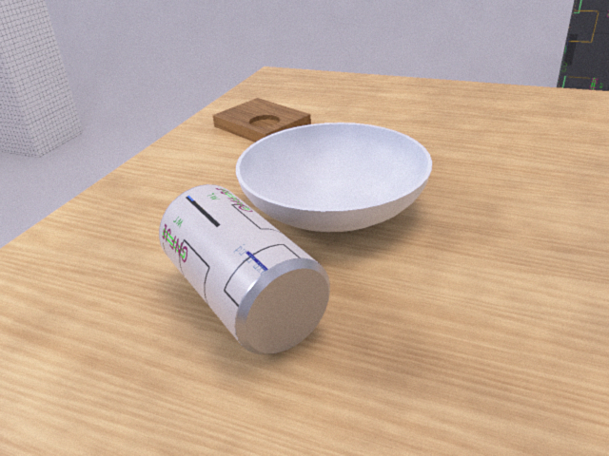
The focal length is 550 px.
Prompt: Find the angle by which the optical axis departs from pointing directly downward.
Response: 57°

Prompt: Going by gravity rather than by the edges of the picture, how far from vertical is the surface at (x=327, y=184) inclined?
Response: 89°

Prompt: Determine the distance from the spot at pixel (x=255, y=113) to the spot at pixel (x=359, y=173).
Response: 182 mm

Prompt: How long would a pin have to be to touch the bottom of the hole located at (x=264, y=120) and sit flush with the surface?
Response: 6 mm

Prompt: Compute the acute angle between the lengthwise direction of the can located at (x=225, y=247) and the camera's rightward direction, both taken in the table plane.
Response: 56°

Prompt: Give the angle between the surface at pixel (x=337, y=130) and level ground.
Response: 77°

